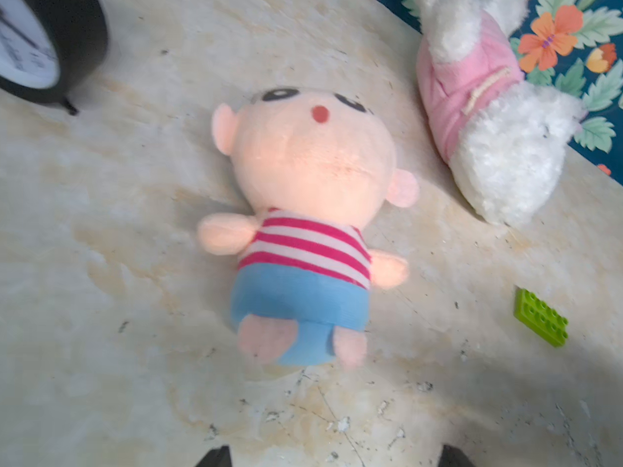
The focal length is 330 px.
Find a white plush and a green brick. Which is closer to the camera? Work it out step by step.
White plush: at (506, 163), depth ≈ 28.5 cm
Green brick: at (532, 312), depth ≈ 33.4 cm
Compare the depths: 28.5 < 33.4
Closer to the camera: white plush
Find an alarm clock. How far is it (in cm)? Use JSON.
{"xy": [24, 29], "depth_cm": 17.8}
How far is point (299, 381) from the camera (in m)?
0.23
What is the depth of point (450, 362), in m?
0.29
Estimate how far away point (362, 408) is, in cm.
23.8
